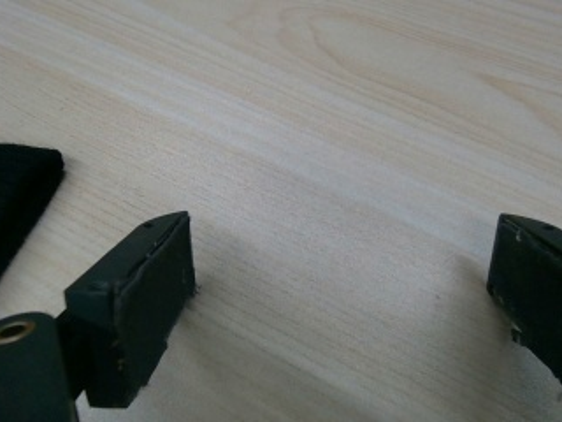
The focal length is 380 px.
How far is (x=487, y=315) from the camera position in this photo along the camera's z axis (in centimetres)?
9.8

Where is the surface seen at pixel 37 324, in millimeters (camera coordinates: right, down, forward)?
(-37, 17, 60)

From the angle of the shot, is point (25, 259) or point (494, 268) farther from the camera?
point (25, 259)

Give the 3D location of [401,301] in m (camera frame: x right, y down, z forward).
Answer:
(0.032, 0.024, 0.101)

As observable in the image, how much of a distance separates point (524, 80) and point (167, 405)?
0.157 meters

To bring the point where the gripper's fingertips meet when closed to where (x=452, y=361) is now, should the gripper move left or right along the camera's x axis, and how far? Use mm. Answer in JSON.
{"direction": "right", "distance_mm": 27}

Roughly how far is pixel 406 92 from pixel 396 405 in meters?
0.102

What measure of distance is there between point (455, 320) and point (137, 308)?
78 millimetres

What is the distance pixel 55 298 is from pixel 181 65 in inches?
3.60

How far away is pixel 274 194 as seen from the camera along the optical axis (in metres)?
0.119

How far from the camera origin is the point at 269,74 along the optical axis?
0.143m

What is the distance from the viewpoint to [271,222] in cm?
11.4

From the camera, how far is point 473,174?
4.62 inches

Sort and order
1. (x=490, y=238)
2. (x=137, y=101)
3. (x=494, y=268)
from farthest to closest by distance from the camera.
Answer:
(x=137, y=101), (x=490, y=238), (x=494, y=268)

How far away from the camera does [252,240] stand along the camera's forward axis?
112mm

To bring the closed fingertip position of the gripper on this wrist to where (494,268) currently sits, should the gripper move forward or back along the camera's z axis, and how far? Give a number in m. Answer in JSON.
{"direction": "back", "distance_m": 0.024}

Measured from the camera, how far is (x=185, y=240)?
87 millimetres

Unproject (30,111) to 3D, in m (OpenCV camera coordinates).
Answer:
(-0.088, -0.035, 0.141)

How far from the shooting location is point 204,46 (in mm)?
152

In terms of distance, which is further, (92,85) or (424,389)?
(92,85)

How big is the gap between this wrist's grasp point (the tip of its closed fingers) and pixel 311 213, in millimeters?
10

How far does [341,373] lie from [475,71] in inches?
4.64

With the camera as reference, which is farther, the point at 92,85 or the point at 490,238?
the point at 92,85

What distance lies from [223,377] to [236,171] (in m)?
0.061

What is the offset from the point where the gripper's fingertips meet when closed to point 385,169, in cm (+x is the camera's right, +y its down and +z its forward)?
(1.7, -2.0, 0.9)

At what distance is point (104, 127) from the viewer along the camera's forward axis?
5.32 inches

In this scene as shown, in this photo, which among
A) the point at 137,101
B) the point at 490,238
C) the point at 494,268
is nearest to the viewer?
the point at 494,268
